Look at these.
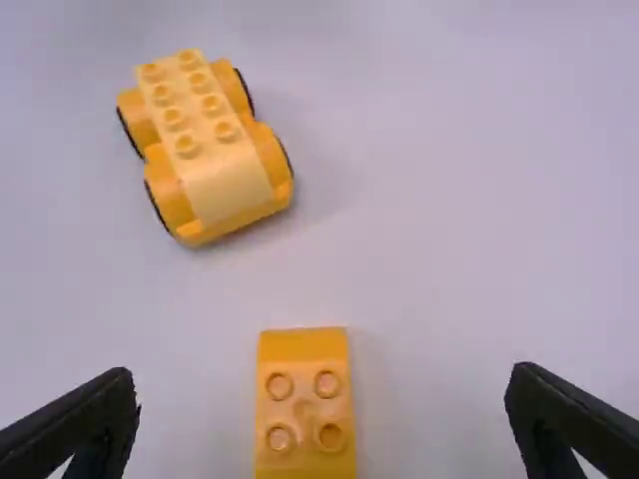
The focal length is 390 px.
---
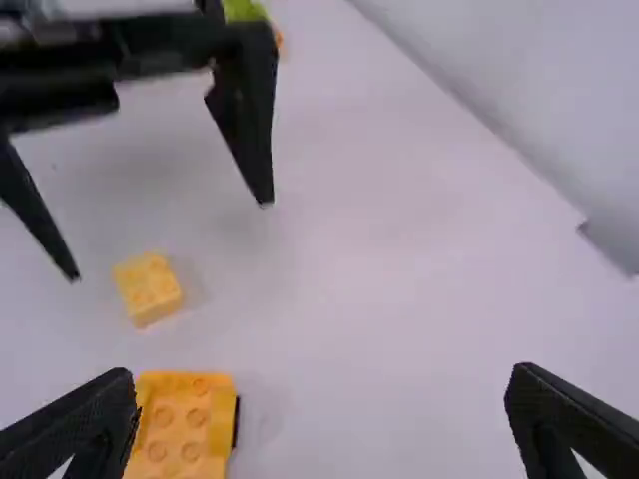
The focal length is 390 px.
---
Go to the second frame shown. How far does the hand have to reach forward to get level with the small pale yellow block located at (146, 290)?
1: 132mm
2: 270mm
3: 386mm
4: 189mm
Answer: 1
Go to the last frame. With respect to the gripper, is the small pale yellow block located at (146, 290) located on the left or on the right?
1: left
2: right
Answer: 1
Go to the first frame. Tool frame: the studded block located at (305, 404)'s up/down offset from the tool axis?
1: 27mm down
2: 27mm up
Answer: 1
